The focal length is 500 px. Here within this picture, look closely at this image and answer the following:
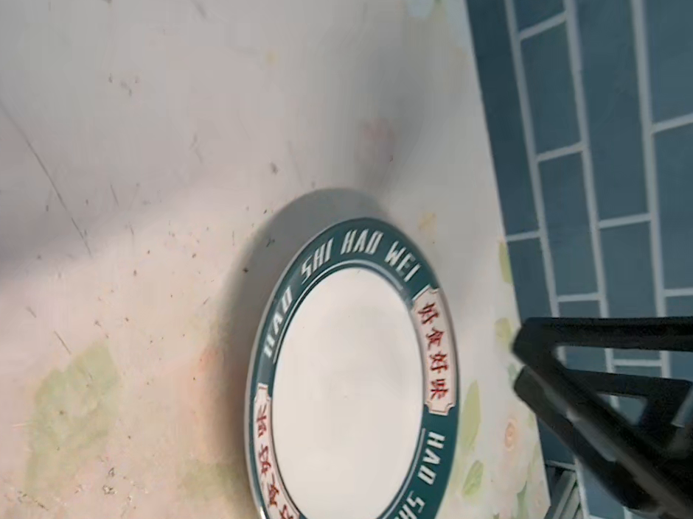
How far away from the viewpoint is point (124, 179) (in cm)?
17.0

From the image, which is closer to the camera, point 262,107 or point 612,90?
point 262,107

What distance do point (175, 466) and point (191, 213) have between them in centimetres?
9.2

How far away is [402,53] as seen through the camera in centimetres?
32.0

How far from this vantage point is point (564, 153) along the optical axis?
0.467 metres

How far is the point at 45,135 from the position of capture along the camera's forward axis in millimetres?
150

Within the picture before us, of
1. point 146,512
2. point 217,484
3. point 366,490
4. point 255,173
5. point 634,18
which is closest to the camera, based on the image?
point 146,512

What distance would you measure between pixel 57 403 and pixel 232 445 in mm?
76

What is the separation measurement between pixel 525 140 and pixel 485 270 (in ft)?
0.461

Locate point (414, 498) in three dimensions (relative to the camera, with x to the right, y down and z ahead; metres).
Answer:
(0.040, 0.135, 0.289)

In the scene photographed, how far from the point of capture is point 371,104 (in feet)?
0.959

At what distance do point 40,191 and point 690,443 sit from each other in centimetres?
21.6

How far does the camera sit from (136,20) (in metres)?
0.180

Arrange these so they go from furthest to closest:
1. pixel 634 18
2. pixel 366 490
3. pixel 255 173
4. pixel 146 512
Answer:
pixel 634 18 > pixel 366 490 > pixel 255 173 > pixel 146 512

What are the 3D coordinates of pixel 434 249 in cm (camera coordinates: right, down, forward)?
(5.4, -0.3, 33.9)

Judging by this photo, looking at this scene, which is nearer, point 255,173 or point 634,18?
point 255,173

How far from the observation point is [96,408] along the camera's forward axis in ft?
0.498

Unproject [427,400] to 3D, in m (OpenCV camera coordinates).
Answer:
(0.049, 0.085, 0.314)

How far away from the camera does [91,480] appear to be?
0.148 meters

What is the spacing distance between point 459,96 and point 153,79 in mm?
245

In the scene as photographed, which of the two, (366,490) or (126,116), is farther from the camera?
(366,490)

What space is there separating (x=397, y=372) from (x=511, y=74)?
0.286 metres

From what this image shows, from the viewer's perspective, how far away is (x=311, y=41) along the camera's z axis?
255 millimetres
